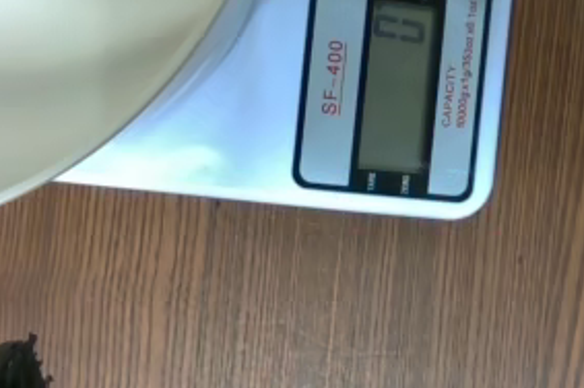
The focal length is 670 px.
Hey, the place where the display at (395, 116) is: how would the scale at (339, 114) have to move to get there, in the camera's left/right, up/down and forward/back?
Right by 1.7 cm / down by 0.1 cm / forward by 0.2 cm
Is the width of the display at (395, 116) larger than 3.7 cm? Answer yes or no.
No
